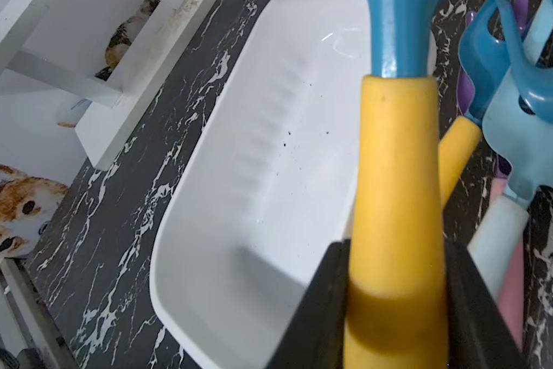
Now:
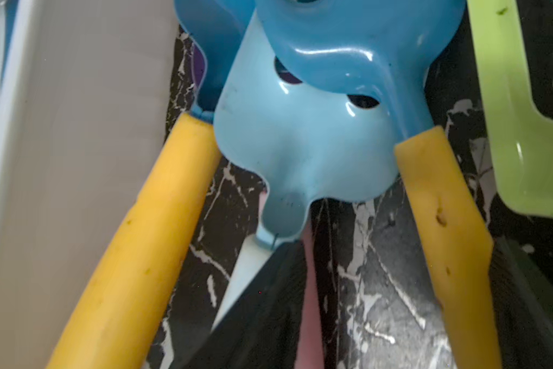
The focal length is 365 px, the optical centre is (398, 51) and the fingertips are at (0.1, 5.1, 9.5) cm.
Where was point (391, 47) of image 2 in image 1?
out of view
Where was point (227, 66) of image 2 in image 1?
[489, 96]
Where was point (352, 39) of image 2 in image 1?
out of view
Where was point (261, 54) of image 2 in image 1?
[511, 93]
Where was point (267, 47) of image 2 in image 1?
[515, 90]
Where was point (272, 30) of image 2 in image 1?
[519, 80]
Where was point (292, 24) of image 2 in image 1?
[532, 79]
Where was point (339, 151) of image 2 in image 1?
out of view
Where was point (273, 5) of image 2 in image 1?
[521, 66]
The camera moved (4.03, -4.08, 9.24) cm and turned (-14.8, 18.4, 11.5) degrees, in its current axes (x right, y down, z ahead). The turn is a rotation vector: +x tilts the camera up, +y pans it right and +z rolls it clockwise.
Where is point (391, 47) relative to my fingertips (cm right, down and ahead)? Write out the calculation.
Same point in image 1: out of view, so can't triangulate
Estimated depth ~ 11.0 cm
Right of the camera = (x - centre x) * depth / focal length = (391 - 398) * 11.0 / 365 = -0.2 cm
Down from the camera = (y - centre y) * depth / focal length = (47 - 51) * 11.0 / 365 = -0.1 cm
Offset = (right, down, depth) - fingertips = (-0.2, -0.1, 11.0) - (0.1, 5.1, 9.5) = (-0.3, -5.2, 1.5) cm
Between the fingers? no
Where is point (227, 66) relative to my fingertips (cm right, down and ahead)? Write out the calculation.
Same point in image 1: (489, 96)
Lens distortion: small
Without the rotation = (489, 96) rotated by (14.8, -18.4, -11.5) degrees = (368, -6)
Parallax in x = 368 - 227 = 141 px
Pixels from centre = 368 - 398 = -30 px
Depth = (focal length * move right - pixels from centre * move ahead) / parallax = (365 * 4.03 - (-30) * 9.24) / 141 = (1470.95 - (-277.2)) / 141 = 1748.15 / 141 = 12.4 cm
Right of the camera = (x - centre x) * depth / focal length = (227 - 398) * 12.4 / 365 = -5.8 cm
Down from the camera = (y - centre y) * depth / focal length = (66 - 51) * 12.4 / 365 = 0.5 cm
Offset = (right, down, depth) - fingertips = (-5.8, 0.5, 12.4) - (0.1, 5.1, 9.5) = (-5.9, -4.6, 2.9) cm
Between the fingers? no
